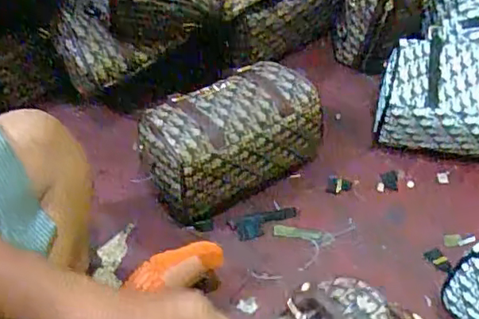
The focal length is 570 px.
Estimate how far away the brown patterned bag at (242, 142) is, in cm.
75.8
